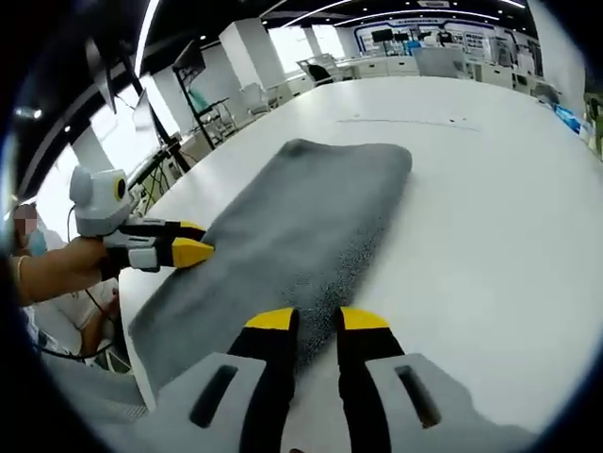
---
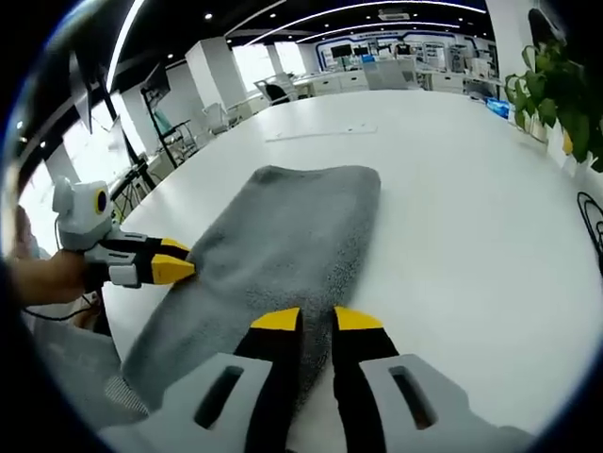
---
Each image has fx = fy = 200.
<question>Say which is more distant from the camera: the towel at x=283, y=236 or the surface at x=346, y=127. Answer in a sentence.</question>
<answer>Given the towel at x=283, y=236 and the surface at x=346, y=127, the farther one from the lens is the surface at x=346, y=127.</answer>
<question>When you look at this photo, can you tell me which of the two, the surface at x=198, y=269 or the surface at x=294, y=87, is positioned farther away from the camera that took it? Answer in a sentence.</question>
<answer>From the camera's viewpoint, the farther of the surface at x=198, y=269 and the surface at x=294, y=87 is the surface at x=294, y=87.</answer>
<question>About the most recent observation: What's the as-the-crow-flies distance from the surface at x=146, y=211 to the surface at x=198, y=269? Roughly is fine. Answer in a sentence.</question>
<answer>Going straight from the surface at x=146, y=211 to the surface at x=198, y=269 covers 458 millimetres.</answer>
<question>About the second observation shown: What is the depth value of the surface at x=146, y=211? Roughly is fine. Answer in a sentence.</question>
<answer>The surface at x=146, y=211 lies at roughly 441 millimetres from the camera.</answer>
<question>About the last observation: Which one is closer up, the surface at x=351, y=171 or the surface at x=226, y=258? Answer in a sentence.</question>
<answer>Looking at the surface at x=351, y=171 and the surface at x=226, y=258, what sits nearer the lens is the surface at x=226, y=258.</answer>
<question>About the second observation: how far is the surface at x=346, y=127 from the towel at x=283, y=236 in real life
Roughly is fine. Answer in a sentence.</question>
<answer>The towel at x=283, y=236 and the surface at x=346, y=127 sit about 353 millimetres from each other.</answer>
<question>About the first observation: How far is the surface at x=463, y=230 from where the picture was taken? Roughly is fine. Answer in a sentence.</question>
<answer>The depth of the surface at x=463, y=230 is 132 millimetres.</answer>
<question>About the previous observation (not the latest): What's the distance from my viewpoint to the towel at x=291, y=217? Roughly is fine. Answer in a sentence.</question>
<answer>Relative to the camera, the towel at x=291, y=217 sits at a depth of 179 millimetres.</answer>
